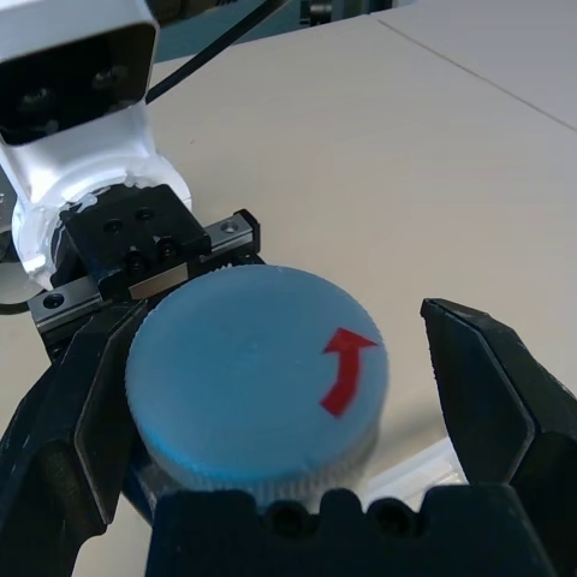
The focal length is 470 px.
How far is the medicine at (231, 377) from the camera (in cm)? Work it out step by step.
Real span ~ 5.3 cm
Opposite edges: (129, 358), (382, 406)
Apparent span = sqrt((382 - 129)**2 + (406 - 358)**2) = 258 px
Depth = focal length * real span / apparent span = 470 * 5.3 / 258 = 9.7 cm
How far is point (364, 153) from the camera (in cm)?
49.4
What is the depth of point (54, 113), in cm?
13.7
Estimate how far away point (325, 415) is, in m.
0.088
